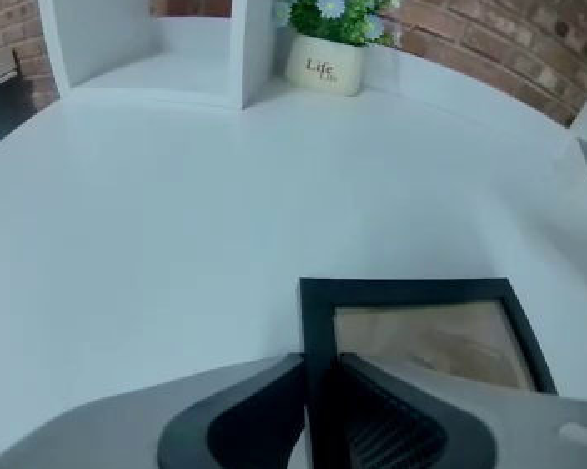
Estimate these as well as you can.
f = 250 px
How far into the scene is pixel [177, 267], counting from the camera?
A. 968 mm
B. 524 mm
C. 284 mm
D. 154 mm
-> D.
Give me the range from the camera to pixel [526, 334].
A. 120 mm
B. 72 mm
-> A.
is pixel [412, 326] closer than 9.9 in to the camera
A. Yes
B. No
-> A.
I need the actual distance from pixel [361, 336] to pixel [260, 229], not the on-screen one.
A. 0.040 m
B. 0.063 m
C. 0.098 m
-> C.
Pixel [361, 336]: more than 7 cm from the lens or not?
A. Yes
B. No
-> A.
